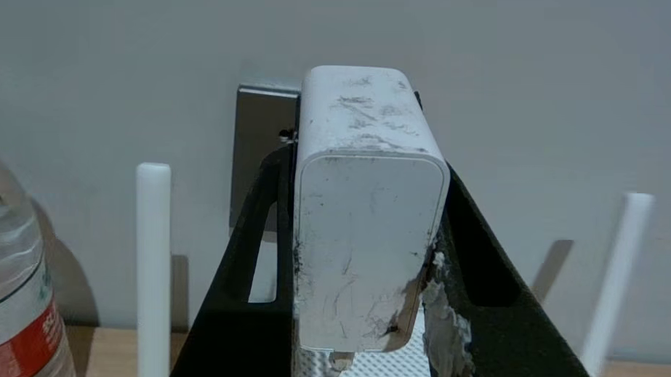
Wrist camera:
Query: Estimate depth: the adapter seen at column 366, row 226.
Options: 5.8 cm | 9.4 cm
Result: 9.4 cm
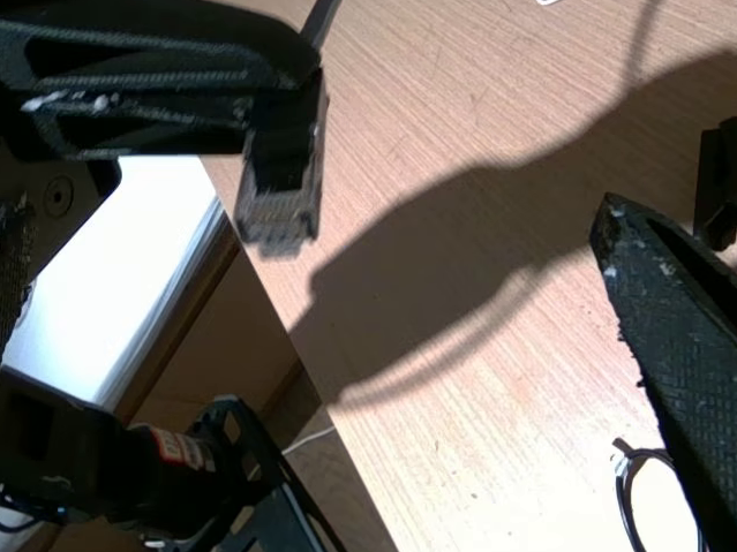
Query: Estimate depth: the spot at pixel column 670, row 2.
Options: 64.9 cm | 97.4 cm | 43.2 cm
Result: 43.2 cm
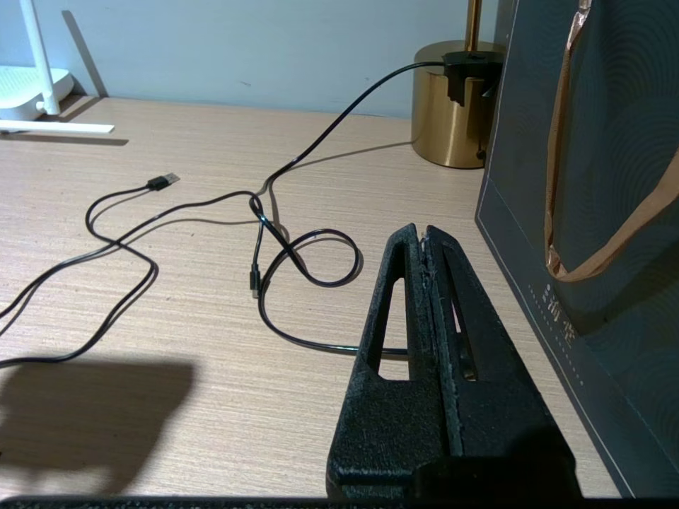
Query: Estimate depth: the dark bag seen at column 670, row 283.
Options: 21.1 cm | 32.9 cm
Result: 21.1 cm
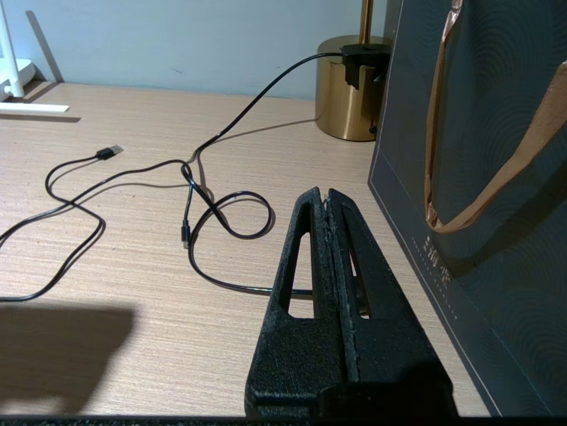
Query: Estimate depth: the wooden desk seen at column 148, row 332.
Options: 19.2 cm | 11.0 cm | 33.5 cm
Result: 33.5 cm
